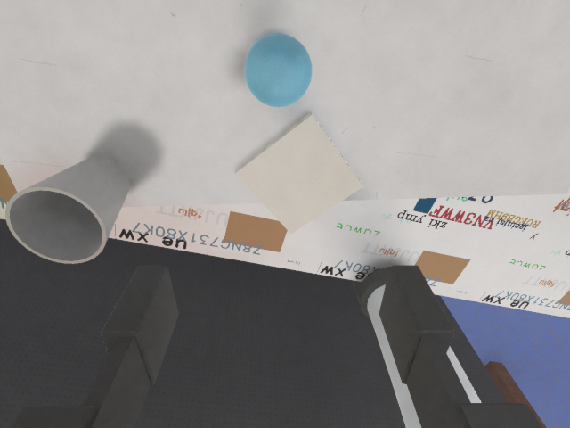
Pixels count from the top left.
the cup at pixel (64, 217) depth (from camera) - 31.3 centimeters
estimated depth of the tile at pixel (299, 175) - 34.2 centimeters
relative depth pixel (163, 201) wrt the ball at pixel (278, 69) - 11.6 centimeters
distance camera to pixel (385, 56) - 29.5 centimeters
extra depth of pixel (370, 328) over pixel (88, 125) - 44.9 centimeters
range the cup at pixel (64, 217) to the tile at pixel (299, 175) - 23.6 centimeters
